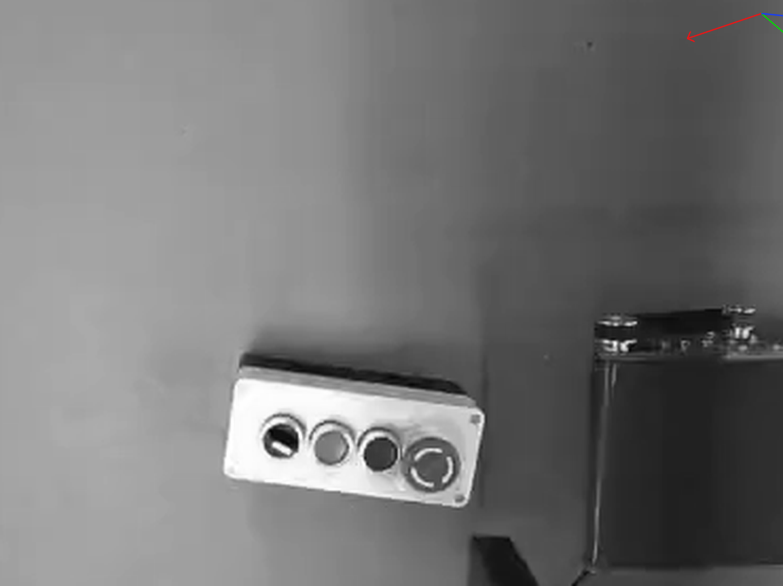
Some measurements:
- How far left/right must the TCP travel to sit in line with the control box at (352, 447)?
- right by 52 mm
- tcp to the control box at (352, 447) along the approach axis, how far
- 383 mm
